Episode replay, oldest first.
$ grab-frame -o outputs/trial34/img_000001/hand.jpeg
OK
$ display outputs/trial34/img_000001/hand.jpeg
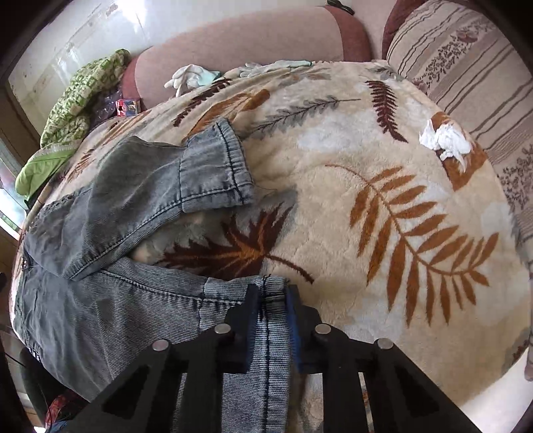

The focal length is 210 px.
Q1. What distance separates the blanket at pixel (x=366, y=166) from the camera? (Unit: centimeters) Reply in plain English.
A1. Depth: 18.1 cm.

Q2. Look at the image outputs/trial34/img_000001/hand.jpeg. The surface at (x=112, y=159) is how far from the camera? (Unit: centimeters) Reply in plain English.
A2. It's 18.7 cm away.

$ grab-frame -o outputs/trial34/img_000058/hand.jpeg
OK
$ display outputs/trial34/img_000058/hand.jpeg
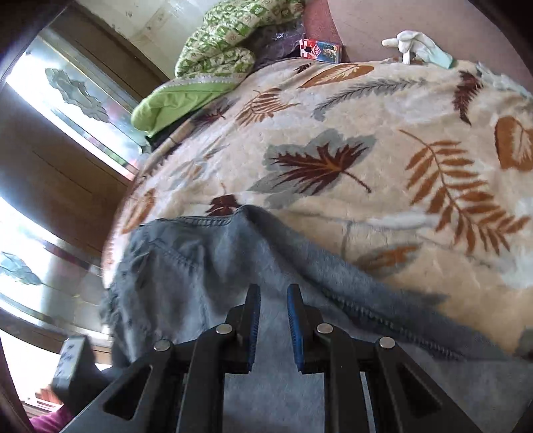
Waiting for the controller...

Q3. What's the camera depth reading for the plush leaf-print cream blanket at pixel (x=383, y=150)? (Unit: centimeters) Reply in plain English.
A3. It's 19.7 cm away.

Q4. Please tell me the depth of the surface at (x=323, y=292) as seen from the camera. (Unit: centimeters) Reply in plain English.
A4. Approximately 15.3 cm.

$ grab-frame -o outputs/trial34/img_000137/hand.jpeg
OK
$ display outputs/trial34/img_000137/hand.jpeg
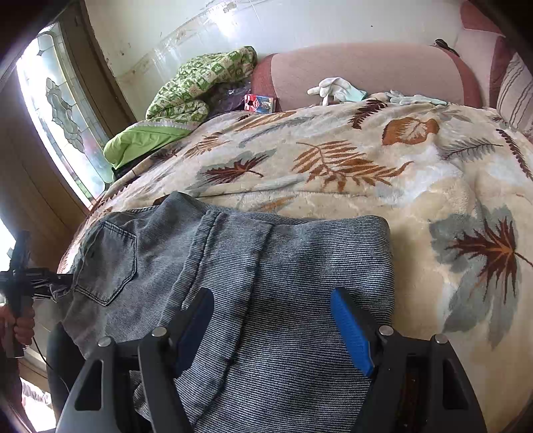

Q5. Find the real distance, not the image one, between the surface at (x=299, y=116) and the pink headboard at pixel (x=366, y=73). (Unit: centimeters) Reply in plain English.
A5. It's about 27.3 cm.

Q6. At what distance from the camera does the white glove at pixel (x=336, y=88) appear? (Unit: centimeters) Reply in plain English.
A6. Looks like 45.2 cm.

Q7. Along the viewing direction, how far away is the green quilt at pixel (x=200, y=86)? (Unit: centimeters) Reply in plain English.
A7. Approximately 54.8 cm.

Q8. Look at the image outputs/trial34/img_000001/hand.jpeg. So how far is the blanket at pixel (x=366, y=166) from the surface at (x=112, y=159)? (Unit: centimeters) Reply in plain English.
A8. Looks like 29.7 cm.

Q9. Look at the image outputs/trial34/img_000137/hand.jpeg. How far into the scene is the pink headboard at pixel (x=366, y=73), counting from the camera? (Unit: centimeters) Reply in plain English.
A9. It's 40.5 cm away.

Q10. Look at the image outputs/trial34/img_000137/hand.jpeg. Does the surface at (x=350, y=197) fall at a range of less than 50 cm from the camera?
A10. Yes.

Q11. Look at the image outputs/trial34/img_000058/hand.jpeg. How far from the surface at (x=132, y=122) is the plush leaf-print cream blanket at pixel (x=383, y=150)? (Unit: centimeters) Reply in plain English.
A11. It's about 71.3 cm.

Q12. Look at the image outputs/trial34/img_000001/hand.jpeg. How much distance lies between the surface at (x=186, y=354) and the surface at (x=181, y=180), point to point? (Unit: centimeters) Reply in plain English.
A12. My estimate is 14.5 cm.

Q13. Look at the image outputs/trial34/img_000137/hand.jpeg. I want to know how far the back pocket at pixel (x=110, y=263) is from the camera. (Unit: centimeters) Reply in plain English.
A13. 21.3 cm from the camera.

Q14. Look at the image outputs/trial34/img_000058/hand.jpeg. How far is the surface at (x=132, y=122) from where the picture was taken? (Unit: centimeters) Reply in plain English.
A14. 48.8 cm or so.

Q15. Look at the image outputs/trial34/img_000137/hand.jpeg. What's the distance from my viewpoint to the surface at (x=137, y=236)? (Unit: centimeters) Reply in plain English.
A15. Looks like 22.2 cm.

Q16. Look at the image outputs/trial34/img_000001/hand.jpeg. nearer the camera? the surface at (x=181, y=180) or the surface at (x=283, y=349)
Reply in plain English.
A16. I'd say the surface at (x=283, y=349).

